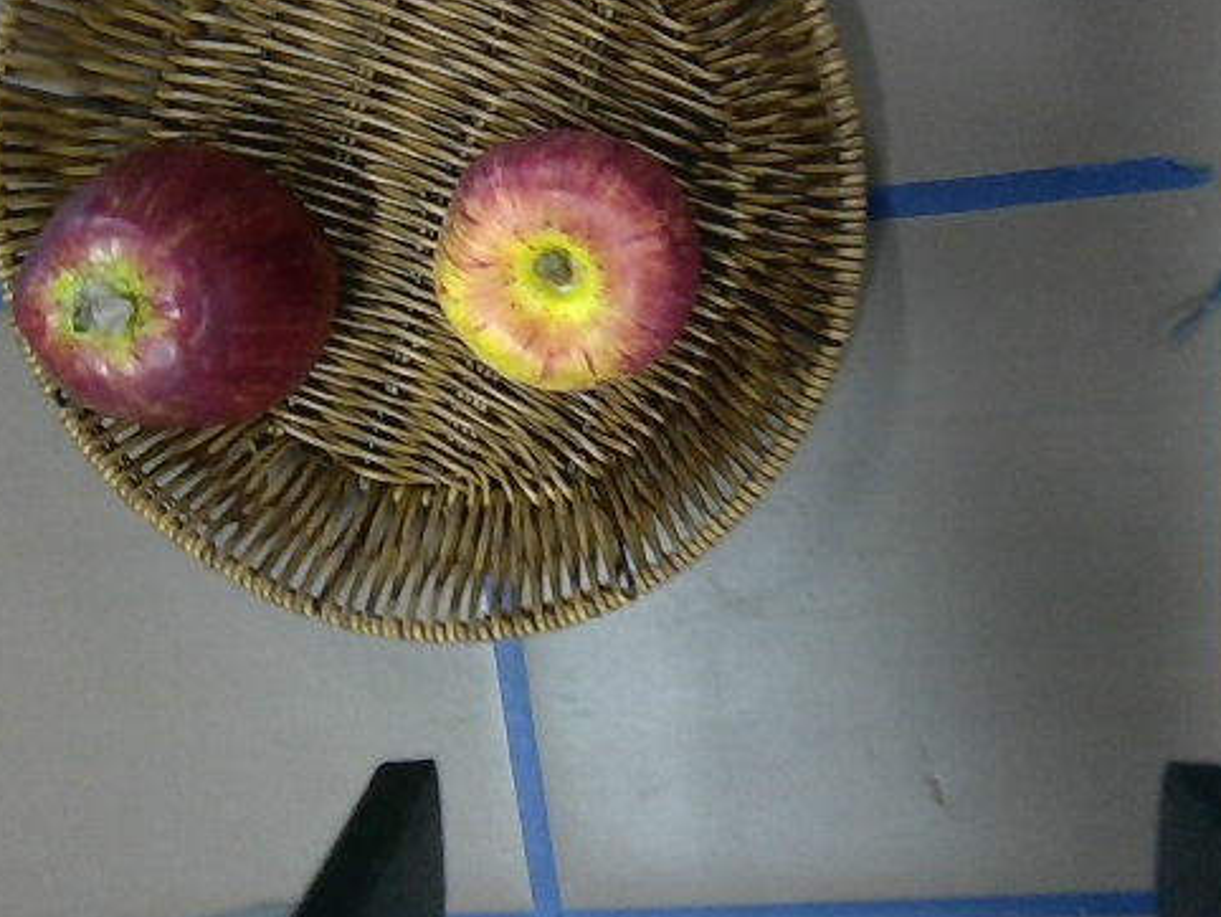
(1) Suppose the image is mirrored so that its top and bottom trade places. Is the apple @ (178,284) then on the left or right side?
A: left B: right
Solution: A: left
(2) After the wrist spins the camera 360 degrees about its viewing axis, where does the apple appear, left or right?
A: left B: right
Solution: A: left
